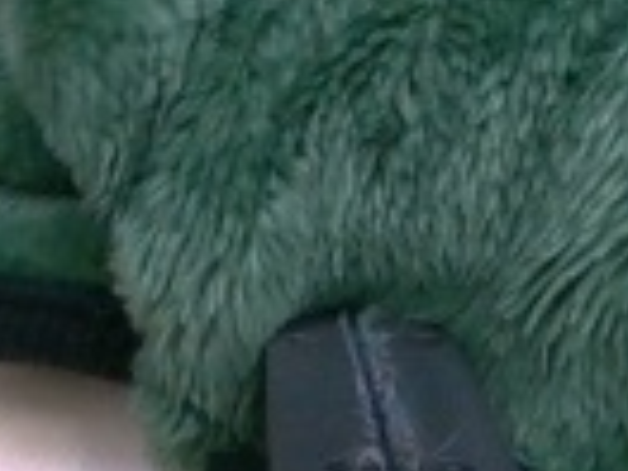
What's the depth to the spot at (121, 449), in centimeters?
About 12.1 centimeters.
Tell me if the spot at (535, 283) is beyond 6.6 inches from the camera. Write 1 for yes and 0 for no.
0
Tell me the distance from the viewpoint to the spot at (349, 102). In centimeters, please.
About 11.0 centimeters.
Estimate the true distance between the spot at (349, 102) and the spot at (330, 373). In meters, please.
About 0.033 meters.
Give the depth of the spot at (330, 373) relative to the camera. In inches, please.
About 3.5 inches.
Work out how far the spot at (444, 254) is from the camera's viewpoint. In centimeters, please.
About 9.3 centimeters.
